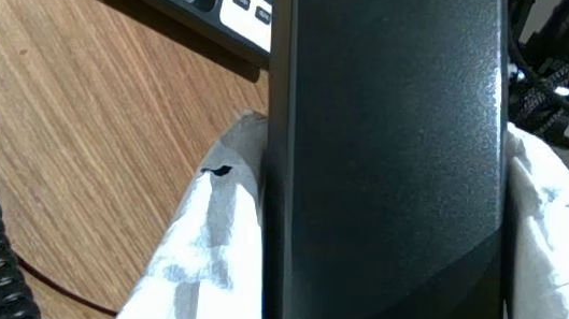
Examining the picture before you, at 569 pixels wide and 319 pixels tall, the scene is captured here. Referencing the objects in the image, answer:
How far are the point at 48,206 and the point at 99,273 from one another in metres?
0.042

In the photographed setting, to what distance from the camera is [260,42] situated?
16.61 inches

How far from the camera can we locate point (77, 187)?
334 millimetres

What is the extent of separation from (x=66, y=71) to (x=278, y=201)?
24.7 cm

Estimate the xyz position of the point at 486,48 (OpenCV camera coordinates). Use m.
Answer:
(0.035, -0.019, 0.117)

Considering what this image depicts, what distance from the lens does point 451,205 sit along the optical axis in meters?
0.114

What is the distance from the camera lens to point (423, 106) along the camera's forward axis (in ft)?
0.380

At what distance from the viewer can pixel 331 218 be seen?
11.5cm

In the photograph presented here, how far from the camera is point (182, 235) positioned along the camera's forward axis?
10.6 cm

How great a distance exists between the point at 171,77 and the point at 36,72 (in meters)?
0.092

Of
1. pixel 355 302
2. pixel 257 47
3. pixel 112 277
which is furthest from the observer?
pixel 257 47

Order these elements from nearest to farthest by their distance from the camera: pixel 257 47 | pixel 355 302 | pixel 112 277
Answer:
pixel 355 302, pixel 112 277, pixel 257 47

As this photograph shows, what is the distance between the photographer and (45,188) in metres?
0.318

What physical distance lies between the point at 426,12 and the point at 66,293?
0.252 m

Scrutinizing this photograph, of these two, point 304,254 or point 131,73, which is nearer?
point 304,254

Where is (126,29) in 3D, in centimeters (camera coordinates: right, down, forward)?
(-8.1, -6.9, 37.3)

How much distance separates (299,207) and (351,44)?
0.029m

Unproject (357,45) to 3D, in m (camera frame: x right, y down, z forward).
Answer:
(0.013, -0.019, 0.117)

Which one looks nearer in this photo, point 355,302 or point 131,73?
point 355,302

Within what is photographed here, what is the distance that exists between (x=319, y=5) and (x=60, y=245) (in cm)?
23.8

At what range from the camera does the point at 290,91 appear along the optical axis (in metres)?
0.117

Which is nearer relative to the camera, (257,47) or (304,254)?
(304,254)

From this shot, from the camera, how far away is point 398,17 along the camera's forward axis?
4.63 inches
